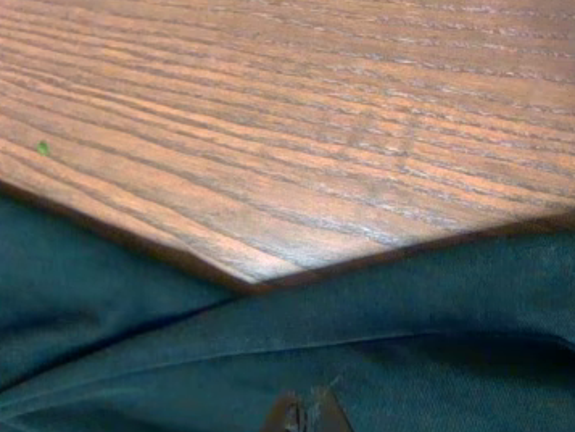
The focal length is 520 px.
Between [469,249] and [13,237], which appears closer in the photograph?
[469,249]

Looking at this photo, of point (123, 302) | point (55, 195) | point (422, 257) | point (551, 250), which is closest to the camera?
point (551, 250)

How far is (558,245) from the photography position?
196mm

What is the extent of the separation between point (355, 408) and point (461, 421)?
0.149 feet

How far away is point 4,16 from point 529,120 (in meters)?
0.286

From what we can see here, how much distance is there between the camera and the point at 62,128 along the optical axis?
29.4cm

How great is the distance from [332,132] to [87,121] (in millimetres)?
139

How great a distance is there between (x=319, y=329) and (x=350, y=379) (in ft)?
0.085

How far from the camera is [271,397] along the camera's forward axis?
246mm

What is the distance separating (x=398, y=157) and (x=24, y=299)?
22.7 centimetres

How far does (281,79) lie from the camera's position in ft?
0.799

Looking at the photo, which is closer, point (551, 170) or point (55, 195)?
point (551, 170)

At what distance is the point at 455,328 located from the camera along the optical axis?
0.217 metres

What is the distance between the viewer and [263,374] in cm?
24.7

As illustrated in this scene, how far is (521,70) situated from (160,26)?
0.563 feet

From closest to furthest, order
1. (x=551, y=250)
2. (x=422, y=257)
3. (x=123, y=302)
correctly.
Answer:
(x=551, y=250)
(x=422, y=257)
(x=123, y=302)

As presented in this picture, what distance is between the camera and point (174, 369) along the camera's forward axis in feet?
0.864

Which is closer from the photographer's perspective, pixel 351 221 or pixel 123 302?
pixel 351 221

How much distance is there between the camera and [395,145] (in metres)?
0.225

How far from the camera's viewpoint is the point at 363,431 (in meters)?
0.226

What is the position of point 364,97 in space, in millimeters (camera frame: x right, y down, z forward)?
(34, -51, 229)

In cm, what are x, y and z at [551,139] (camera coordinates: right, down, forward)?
(10.4, -3.0, 20.2)

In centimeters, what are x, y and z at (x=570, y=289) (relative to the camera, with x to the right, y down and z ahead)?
(10.9, 2.8, 19.5)
